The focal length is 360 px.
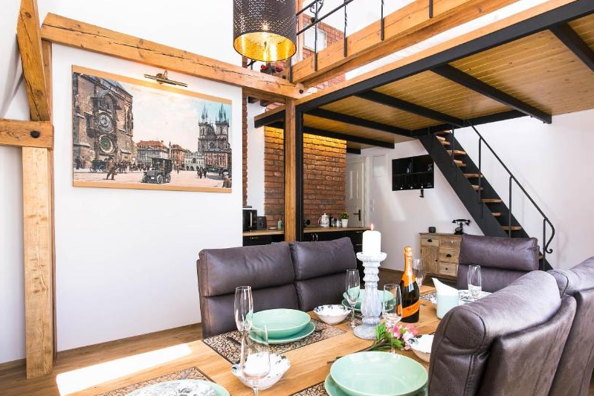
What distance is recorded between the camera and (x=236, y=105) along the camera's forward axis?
4.07 metres

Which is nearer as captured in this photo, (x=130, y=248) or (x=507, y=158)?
(x=130, y=248)

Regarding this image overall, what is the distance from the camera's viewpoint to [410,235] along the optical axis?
647 centimetres

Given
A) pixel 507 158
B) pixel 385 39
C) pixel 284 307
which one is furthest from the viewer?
pixel 507 158

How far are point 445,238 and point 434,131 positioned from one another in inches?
67.5

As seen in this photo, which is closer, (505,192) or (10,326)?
(10,326)

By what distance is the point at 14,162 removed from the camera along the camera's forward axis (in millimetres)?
3080

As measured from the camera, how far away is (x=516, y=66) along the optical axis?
122 inches

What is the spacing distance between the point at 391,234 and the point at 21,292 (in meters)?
5.48

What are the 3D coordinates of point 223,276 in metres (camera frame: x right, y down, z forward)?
(-0.36, 0.39, 1.83)

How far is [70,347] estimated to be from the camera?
3.21 meters

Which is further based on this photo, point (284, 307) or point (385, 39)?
point (385, 39)

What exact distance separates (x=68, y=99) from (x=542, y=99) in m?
4.82

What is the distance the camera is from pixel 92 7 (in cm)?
341

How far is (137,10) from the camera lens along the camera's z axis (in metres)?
3.63

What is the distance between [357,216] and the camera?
7.51 m

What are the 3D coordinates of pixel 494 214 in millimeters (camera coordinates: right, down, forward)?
(2833, 235, 4941)

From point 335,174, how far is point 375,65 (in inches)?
88.5

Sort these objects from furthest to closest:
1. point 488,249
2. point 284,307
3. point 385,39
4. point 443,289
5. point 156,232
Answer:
point 156,232 > point 385,39 > point 488,249 > point 284,307 > point 443,289

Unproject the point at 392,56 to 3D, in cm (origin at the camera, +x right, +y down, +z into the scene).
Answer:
(185, -270, 692)

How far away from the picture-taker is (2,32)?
225 centimetres

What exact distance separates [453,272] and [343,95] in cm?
330

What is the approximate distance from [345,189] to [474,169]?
2636mm
